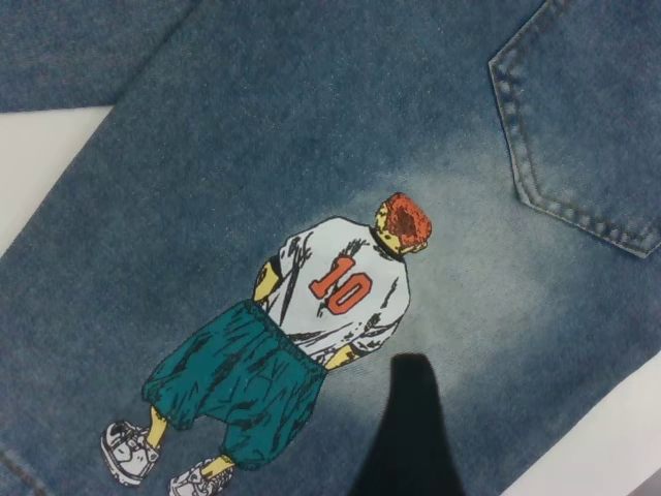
Is the gap between the camera and pixel 217,188 smaller than 0.1 m? Return JSON.
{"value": false}

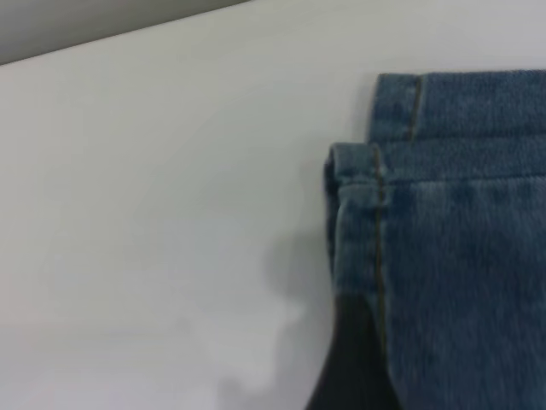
Is the gap between the camera and pixel 366,343 smaller than 0.2 m? Return JSON.
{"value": true}

